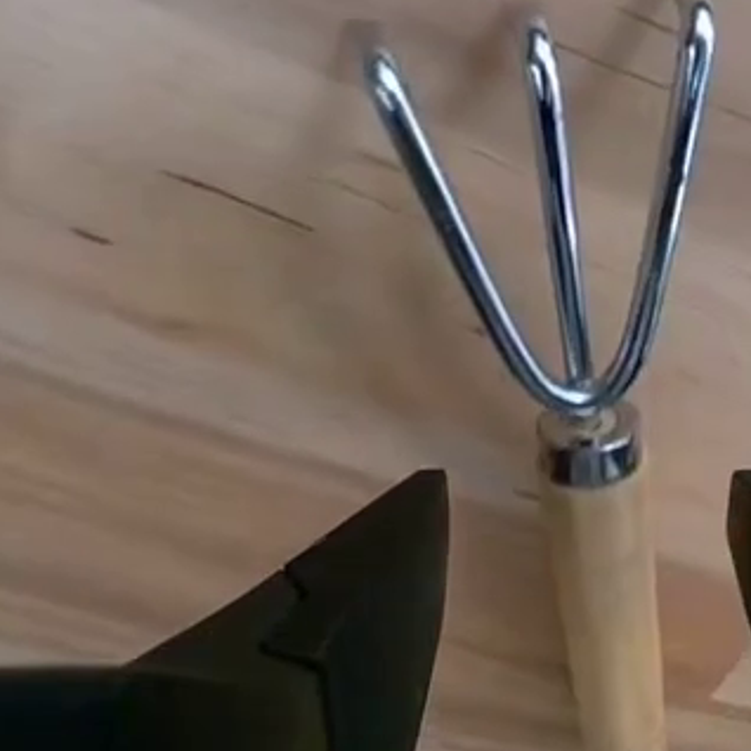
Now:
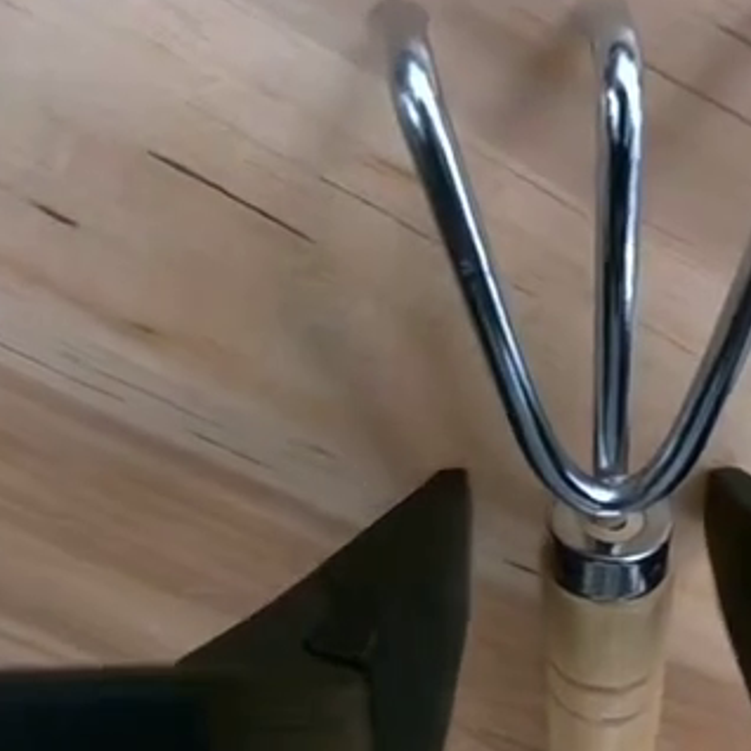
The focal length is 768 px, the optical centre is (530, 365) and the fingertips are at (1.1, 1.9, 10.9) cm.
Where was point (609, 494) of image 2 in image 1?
[583, 395]
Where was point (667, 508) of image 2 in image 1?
[631, 403]
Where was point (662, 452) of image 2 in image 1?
[618, 356]
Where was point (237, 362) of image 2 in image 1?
[257, 344]
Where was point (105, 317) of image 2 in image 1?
[140, 321]
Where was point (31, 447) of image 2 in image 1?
[90, 446]
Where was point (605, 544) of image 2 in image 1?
[587, 441]
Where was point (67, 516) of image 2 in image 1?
[123, 504]
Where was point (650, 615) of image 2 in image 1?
[629, 501]
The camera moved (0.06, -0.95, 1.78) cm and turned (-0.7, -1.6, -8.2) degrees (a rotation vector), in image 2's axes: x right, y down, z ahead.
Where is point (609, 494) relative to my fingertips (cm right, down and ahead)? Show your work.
In image 1: (583, 395)
Lens distortion: small
With the camera's turn undone = (583, 395) rotated by (0.7, 1.6, 8.2) degrees = (600, 394)
Parallax in y = 394 - 494 = -100 px
Pixels from centre = 394 - 365 = 29 px
Depth = (focal length * move down - pixels from centre * move ahead) / parallax = (768 * (-0.95) - 29 * 1.78) / (-100) = (-729.6 - 51.62) / (-100) = -781.22 / (-100) = 7.8 cm
Right of the camera = (x - centre x) * depth / focal length = (609 - 530) * 7.8 / 768 = 0.8 cm
Down from the camera = (y - centre y) * depth / focal length = (494 - 365) * 7.8 / 768 = 1.3 cm
Offset = (right, down, depth) - fingertips = (0.8, 1.3, 7.8) - (1.1, 1.9, 10.9) = (-0.3, -0.6, -3.1) cm
Between the fingers? maybe
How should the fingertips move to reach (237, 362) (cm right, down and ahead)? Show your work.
In image 1: (257, 344)
Lens distortion: small
With the camera's turn undone = (257, 344) rotated by (0.7, 1.6, 8.2) degrees = (287, 298)
Parallax in y = 298 - 362 = -64 px
Pixels from centre = 298 - 365 = -67 px
Depth = (focal length * move down - pixels from centre * move ahead) / parallax = (768 * (-0.95) - (-67) * 1.78) / (-64) = (-729.6 - (-119.26)) / (-64) = -610.34 / (-64) = 9.5 cm
Right of the camera = (x - centre x) * depth / focal length = (237 - 530) * 9.5 / 768 = -3.6 cm
Down from the camera = (y - centre y) * depth / focal length = (362 - 365) * 9.5 / 768 = 0.0 cm
Offset = (right, down, depth) - fingertips = (-3.6, 0.0, 9.5) - (1.1, 1.9, 10.9) = (-4.7, -1.9, -1.4) cm
Between the fingers? no
